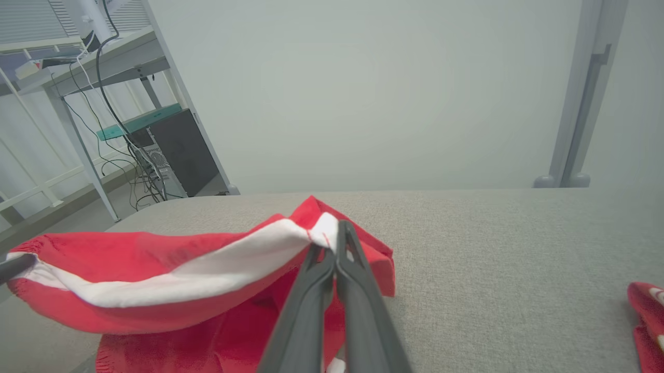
Question: Find the distance between pixel (120, 358) and the camera. Round it. Write numbers in words.
Answer: Nine inches.

Question: Tell me how far into the scene the dark computer case at (177, 150) sits, measured from the camera. Round it. Write numbers in words.
Answer: Fifty inches.

Question: distance camera pixel (126, 86)
Round it. Write numbers in words.
Answer: Sixty-nine inches.

